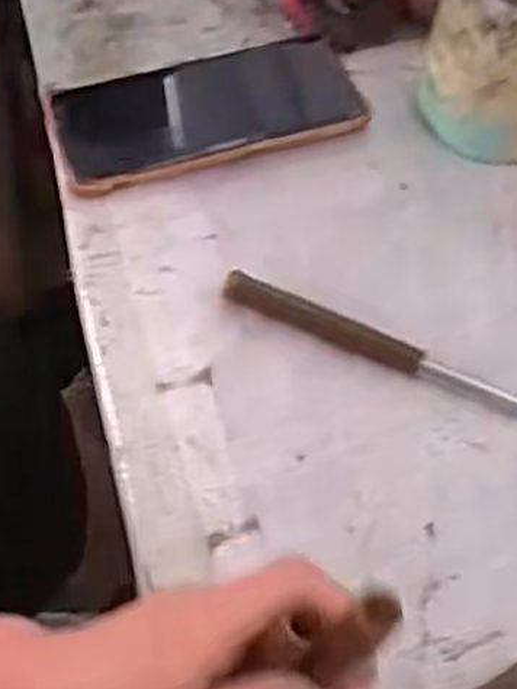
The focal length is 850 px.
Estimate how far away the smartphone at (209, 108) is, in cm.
46.0
